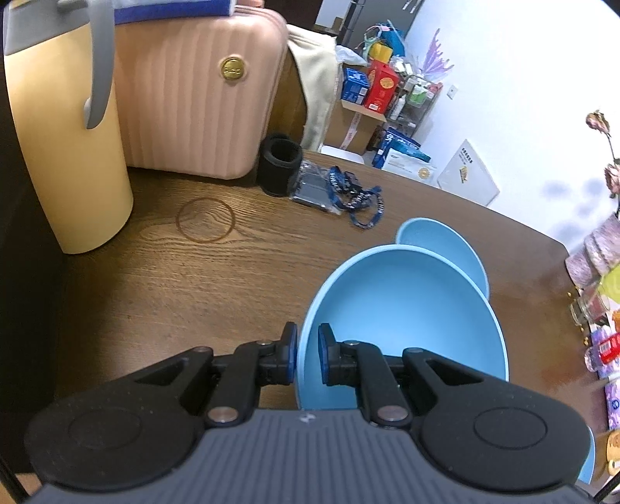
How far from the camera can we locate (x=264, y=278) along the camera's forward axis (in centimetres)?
34.1

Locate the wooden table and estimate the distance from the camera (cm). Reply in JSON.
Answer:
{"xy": [194, 287], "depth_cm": 30.8}

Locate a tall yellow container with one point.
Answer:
(66, 155)

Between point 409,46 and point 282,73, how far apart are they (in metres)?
2.377

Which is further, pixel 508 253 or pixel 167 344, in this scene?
pixel 508 253

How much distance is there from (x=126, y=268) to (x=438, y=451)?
347 mm

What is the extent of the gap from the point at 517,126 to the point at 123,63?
1443 millimetres

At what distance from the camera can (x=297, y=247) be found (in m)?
0.381

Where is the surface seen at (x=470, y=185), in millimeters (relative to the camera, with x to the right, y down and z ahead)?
(823, -375, 1291)

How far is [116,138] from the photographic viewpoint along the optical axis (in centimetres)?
24.9

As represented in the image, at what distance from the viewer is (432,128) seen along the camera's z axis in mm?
1689

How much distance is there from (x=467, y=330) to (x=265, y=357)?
0.520 ft

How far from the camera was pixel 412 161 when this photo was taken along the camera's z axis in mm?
1580

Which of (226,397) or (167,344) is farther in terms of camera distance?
(167,344)

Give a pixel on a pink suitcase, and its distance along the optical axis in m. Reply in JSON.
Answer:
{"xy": [194, 101], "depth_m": 0.286}

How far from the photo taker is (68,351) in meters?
0.217

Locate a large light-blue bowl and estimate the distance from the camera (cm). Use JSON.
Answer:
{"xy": [403, 318], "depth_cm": 20.3}

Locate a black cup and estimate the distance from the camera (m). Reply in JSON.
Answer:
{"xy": [279, 163], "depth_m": 0.373}

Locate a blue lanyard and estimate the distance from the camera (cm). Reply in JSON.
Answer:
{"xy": [349, 194], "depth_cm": 45.6}

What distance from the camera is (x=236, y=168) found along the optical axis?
37.5 centimetres

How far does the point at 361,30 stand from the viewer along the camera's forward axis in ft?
6.859

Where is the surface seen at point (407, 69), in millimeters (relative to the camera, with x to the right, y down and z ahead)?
(669, -1293, 1595)

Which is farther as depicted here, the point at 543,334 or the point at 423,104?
the point at 423,104
